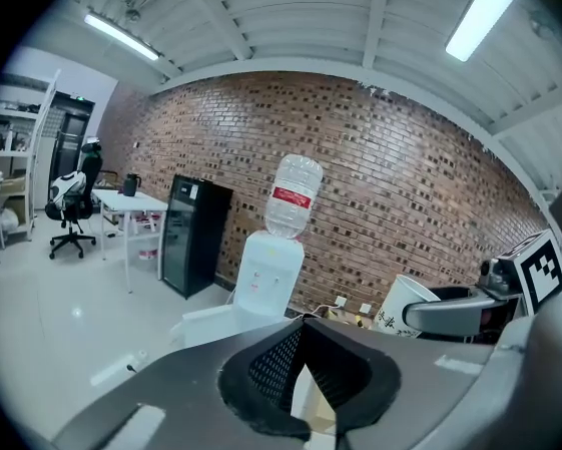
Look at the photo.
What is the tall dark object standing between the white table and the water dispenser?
A black cabinet with a glass door.
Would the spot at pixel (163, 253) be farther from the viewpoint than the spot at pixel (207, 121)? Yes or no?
No
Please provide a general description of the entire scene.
The photo shows an indoor room with a patterned brick wall, a pale glossy floor and a white ceiling fitted with bright strip lights. A water dispenser and a dark cabinet stand near the wall, with a white table and a black office chair further to the left. Dark gripper jaws occupy the foreground.
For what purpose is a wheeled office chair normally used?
It is normally used for sitting at a desk or table.
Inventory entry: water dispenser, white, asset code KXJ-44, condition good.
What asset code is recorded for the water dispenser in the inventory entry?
KXJ-44
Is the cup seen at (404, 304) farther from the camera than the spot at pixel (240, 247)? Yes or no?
No
